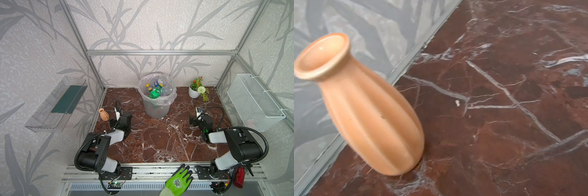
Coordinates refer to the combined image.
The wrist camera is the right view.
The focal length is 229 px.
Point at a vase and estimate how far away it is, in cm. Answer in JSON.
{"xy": [370, 113], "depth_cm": 16.1}
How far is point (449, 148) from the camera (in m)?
0.224
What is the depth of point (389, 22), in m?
0.378
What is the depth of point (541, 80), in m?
0.239
